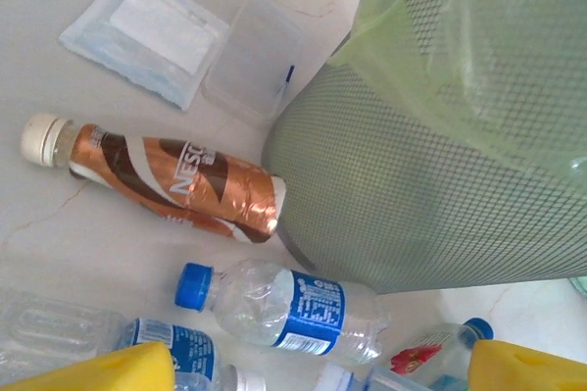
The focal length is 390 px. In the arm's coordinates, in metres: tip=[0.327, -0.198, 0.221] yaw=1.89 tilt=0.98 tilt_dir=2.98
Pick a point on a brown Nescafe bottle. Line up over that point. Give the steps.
Brown Nescafe bottle: pixel (208, 189)
Spot straight below the gripper: (143, 368)
Gap right in the image ≈ 0.010 m
Gap up in the image ≈ 0.106 m
Image right, in the arm's axes = (cos(yaw), sin(yaw)) = (cos(1.89), sin(1.89)) = (-0.314, 0.949)
Image up, in the arm's axes = (-sin(yaw), cos(yaw)) = (-0.949, -0.314)
Move = gap right * image right + gap up * image up = 0.010 * (-0.314, 0.949) + 0.106 * (-0.949, -0.314) = (-0.104, -0.024) m
Target = tip + move = (0.327, -0.198) + (-0.104, -0.024) = (0.223, -0.222) m
Length of the move = sqrt((-0.104)^2 + (-0.024)^2) = 0.107 m
Lined up before the move (within 0.02 m)? 0.107 >= 0.02, so no
